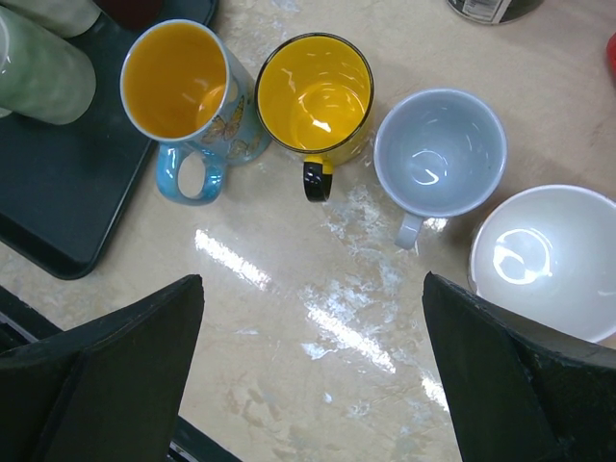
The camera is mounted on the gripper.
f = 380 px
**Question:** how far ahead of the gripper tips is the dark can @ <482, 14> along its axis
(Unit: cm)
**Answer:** 26.6 cm.

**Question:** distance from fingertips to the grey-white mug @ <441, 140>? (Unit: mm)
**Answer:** 204 mm.

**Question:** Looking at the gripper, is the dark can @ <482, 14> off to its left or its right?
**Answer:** Right.

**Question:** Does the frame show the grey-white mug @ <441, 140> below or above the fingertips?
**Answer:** Above.

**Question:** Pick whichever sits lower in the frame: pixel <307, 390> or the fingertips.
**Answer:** Pixel <307, 390>.

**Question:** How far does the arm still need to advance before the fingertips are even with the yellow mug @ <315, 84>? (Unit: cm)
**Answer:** 24.3 cm.

